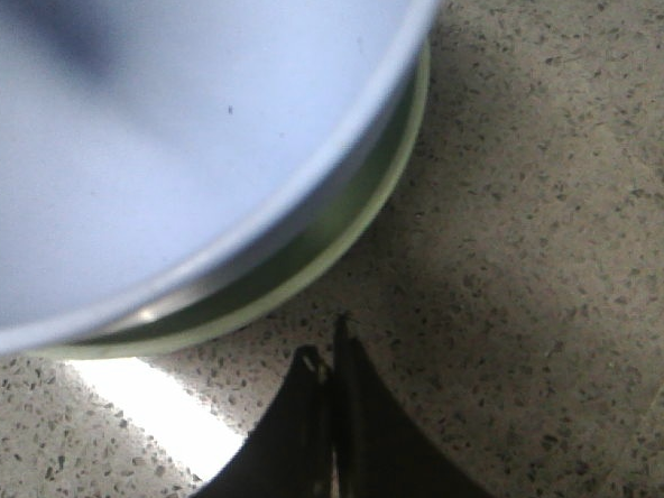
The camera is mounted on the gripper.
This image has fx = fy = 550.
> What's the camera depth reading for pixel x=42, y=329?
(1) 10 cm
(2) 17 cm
1
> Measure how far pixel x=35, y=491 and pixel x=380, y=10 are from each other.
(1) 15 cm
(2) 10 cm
1
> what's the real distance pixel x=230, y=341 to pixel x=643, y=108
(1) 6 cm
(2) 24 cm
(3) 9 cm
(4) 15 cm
4
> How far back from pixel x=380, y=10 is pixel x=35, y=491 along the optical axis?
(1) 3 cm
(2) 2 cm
1
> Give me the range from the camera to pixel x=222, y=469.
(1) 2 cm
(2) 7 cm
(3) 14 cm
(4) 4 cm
2
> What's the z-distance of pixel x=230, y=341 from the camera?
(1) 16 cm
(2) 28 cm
1
